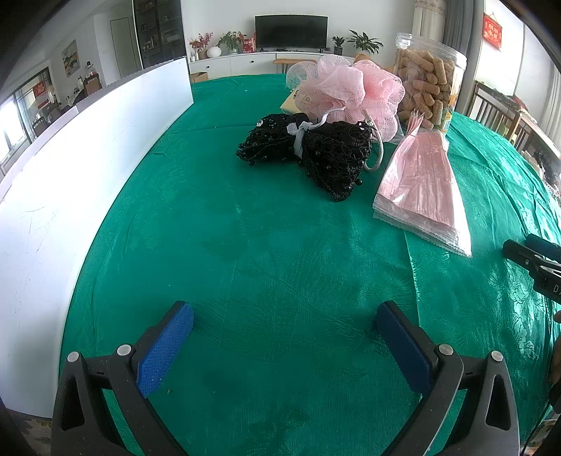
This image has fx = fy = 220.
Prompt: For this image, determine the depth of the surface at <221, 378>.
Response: 8.9 centimetres

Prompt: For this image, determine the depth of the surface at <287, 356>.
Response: 9.8 centimetres

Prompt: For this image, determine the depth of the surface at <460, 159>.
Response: 21.9 centimetres

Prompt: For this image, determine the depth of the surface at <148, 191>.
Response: 17.1 centimetres

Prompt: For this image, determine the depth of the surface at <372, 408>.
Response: 7.8 centimetres

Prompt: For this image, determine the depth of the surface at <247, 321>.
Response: 10.8 centimetres

